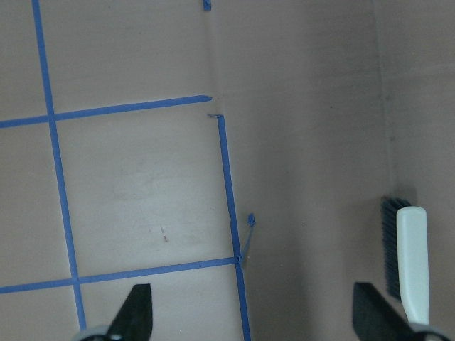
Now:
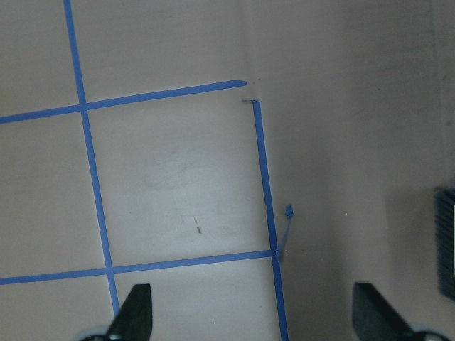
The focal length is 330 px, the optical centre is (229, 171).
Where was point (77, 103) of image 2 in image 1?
[45, 114]
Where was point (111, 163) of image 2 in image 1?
[78, 174]
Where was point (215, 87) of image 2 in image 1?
[182, 102]
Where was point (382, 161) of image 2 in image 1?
[336, 173]
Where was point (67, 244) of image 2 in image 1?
[32, 254]
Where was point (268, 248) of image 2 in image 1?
[231, 255]
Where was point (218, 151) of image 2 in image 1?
[184, 163]
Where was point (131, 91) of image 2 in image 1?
[100, 104]
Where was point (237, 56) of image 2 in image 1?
[202, 74]
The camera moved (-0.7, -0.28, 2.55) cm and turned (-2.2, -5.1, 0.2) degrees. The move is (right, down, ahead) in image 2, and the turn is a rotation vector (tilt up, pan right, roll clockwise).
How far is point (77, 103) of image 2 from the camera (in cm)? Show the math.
In image 1: (45, 114)
Lens distortion: small
Without the rotation = (45, 114) rotated by (2.2, 5.1, -0.2) degrees = (80, 104)
Shift in x = 80 - 77 = 3 px, too small to triangulate
Depth: about 46.5 cm
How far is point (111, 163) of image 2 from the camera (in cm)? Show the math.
In image 1: (78, 174)
Lens distortion: small
Without the rotation = (78, 174) rotated by (2.2, 5.1, -0.2) degrees = (112, 162)
Shift in x = 112 - 111 = 1 px, too small to triangulate
Depth: about 46.8 cm
